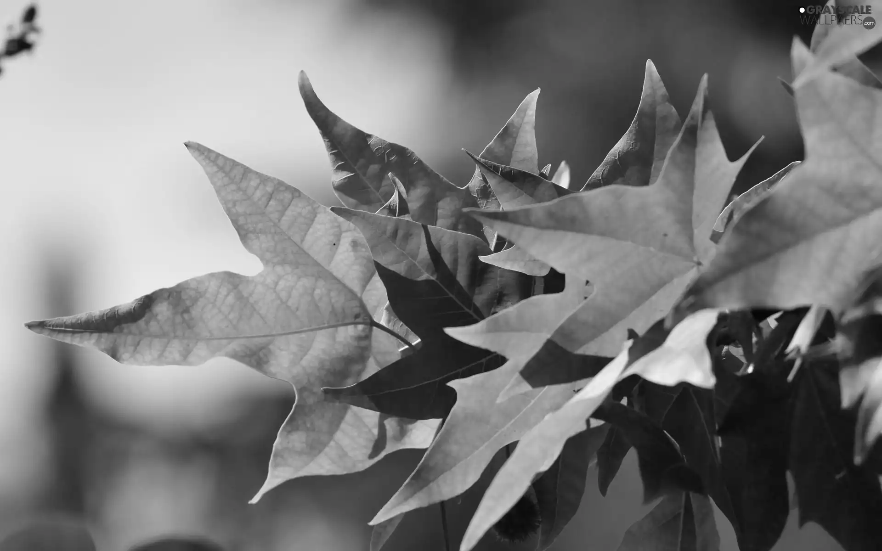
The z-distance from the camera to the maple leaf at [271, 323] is 0.287 meters.
